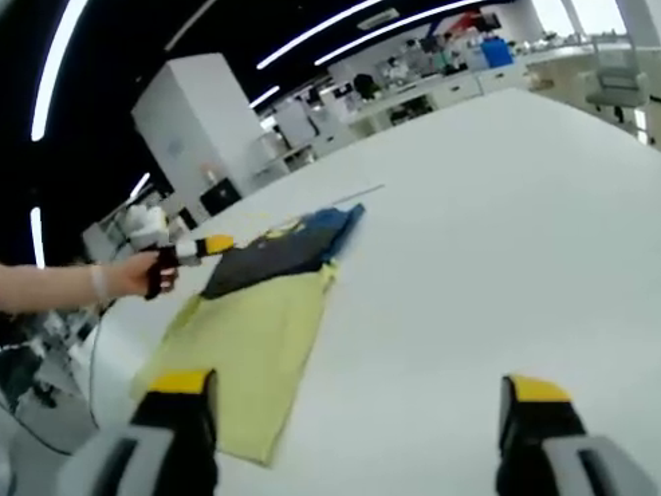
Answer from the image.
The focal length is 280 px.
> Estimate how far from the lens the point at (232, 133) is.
2.92 m.
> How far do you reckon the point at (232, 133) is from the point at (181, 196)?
1.02 m.
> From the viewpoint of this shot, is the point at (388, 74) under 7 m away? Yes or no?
Yes.
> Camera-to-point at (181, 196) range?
3.15 m.
